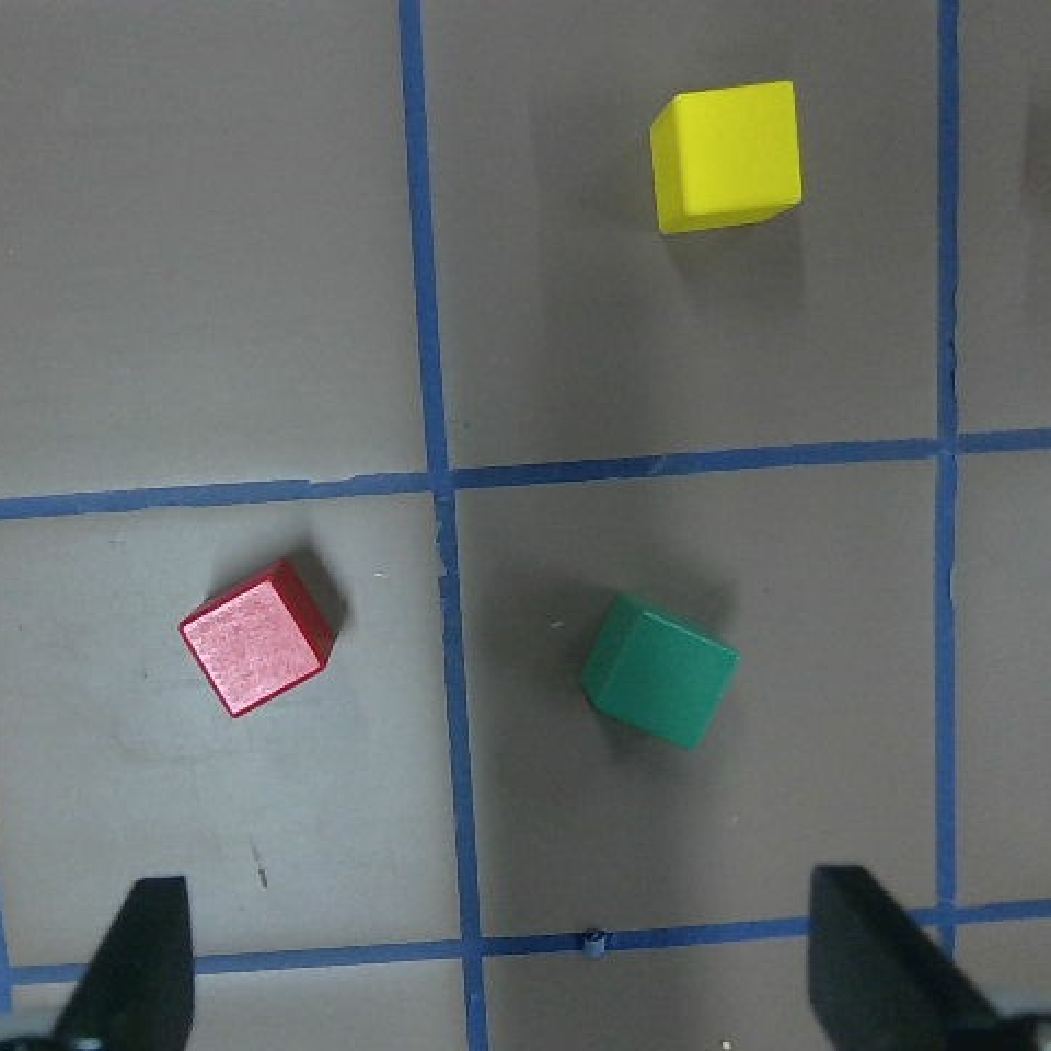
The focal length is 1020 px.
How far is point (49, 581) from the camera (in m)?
0.484
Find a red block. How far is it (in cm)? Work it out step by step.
Pixel: (259, 640)
Endpoints: (231, 590), (288, 686)
Apparent size = √((288 − 231)² + (686 − 590)²) = 112 px
Physical size ≈ 4.8 cm
Distance = focal length × physical size / apparent size = 1020 × 4.8 / 112 = 43.7 cm
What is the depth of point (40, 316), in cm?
46.8
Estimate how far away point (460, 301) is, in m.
0.468
